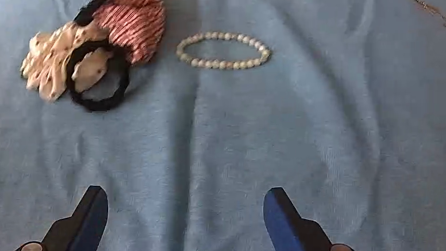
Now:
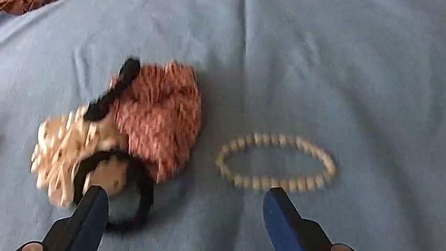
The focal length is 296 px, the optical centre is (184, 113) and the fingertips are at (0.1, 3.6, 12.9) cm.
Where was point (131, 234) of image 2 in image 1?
[111, 110]
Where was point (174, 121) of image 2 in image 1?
[145, 22]
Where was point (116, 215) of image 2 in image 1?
[97, 98]
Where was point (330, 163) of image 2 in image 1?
[265, 50]
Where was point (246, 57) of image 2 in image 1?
out of view
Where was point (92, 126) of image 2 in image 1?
[79, 30]
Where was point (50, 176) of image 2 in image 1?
[41, 74]
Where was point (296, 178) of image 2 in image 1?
[239, 61]
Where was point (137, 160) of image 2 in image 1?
[117, 47]
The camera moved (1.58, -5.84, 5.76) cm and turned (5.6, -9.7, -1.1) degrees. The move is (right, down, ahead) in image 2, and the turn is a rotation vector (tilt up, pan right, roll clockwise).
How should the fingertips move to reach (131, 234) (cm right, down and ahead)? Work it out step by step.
In image 1: (111, 110)
Lens distortion: too large to triangulate
Depth: about 17.6 cm
Right of the camera: about -3.4 cm
Down from the camera: about 7.8 cm
From the fingertips = (right, down, depth) - fingertips = (-3.4, 7.8, 17.6) - (0.1, 3.6, 12.9) = (-3.5, 4.2, 4.7) cm
Between the fingers? no
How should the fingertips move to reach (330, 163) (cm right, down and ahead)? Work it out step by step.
In image 1: (265, 50)
Lens distortion: too large to triangulate
Depth: about 16.4 cm
Right of the camera: about 9.0 cm
Down from the camera: about 3.1 cm
From the fingertips = (right, down, depth) - fingertips = (9.0, 3.1, 16.4) - (0.1, 3.6, 12.9) = (8.9, -0.5, 3.5) cm
Between the fingers? no
